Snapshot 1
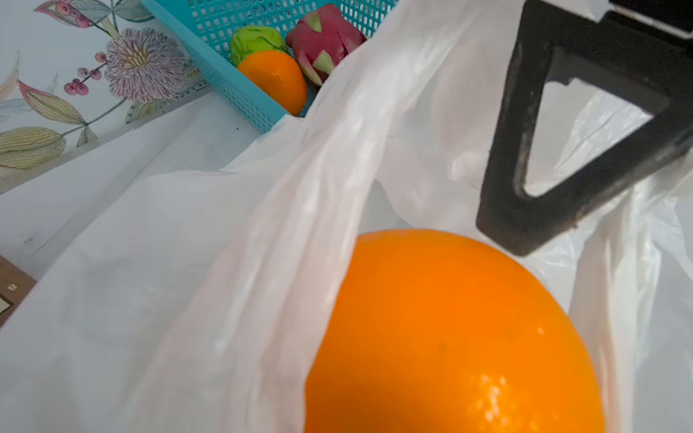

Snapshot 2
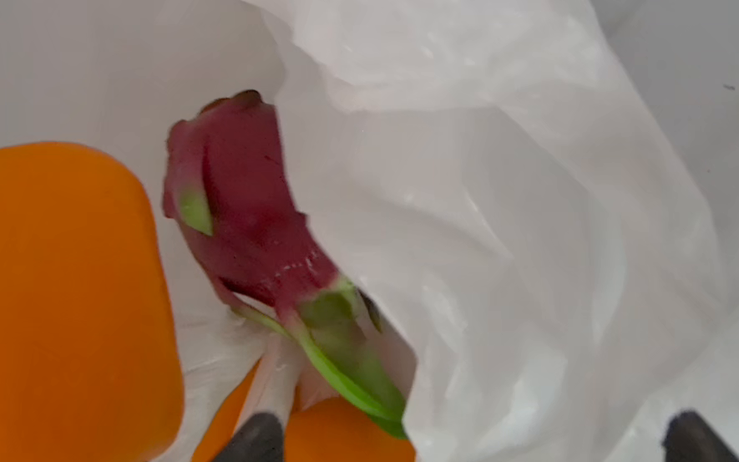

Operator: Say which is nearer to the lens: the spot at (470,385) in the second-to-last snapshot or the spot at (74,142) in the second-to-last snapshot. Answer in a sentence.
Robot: Looking at the spot at (470,385) in the second-to-last snapshot and the spot at (74,142) in the second-to-last snapshot, what sits nearer the lens is the spot at (470,385) in the second-to-last snapshot.
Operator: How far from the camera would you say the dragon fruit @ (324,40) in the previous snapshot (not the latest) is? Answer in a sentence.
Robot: The range from the camera to the dragon fruit @ (324,40) in the previous snapshot (not the latest) is 466 millimeters.
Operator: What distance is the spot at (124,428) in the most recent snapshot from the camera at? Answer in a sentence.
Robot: The distance between the camera and the spot at (124,428) in the most recent snapshot comes out to 118 millimeters.
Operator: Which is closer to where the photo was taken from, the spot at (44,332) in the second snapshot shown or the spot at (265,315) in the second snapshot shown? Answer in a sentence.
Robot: Between the spot at (44,332) in the second snapshot shown and the spot at (265,315) in the second snapshot shown, the one more in the foreground is the spot at (44,332) in the second snapshot shown.
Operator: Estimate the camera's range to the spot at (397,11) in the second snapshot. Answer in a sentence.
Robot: The distance between the camera and the spot at (397,11) in the second snapshot comes out to 90 millimeters.
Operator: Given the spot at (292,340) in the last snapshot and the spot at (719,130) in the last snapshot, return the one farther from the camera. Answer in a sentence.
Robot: Between the spot at (292,340) in the last snapshot and the spot at (719,130) in the last snapshot, the more distant from the lens is the spot at (292,340) in the last snapshot.
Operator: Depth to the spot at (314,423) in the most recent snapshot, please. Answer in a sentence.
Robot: The z-distance from the camera to the spot at (314,423) in the most recent snapshot is 275 millimeters.
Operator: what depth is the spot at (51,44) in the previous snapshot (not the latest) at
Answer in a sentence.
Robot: The distance from the camera to the spot at (51,44) in the previous snapshot (not the latest) is 475 millimeters.
